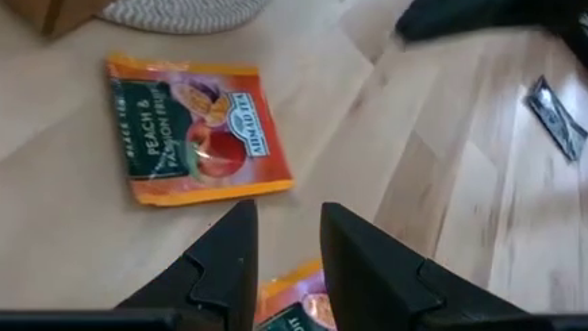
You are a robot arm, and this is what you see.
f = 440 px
Input: How far does the point at (87, 207) lie from the point of view of this shot (millimeters)? Number only.
Output: 146
Input: Can you tell me which is farther away, the point at (435, 153) or the point at (122, 207)?
Output: point at (435, 153)
Input: Distance of the point at (557, 220) from the lens (millimeters)? Number only.
Output: 362
Input: Compare the depth of the point at (573, 285) and the point at (376, 185). Which is farther?
Output: point at (573, 285)
Input: Does the gap between the lens and the point at (507, 88) exceed 500 mm? Write 1 for yes and 0 for no.
Output: 0
